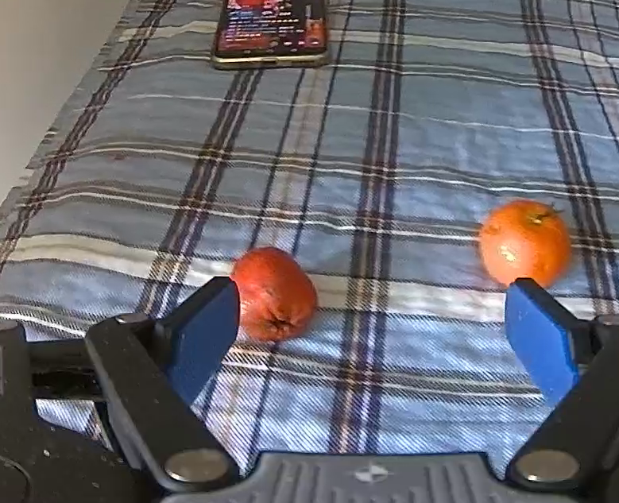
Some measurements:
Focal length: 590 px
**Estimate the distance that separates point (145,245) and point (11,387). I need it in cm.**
19.7

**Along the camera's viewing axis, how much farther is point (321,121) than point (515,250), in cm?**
9.8

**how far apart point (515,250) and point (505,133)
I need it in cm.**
11.3

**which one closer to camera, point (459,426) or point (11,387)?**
point (11,387)

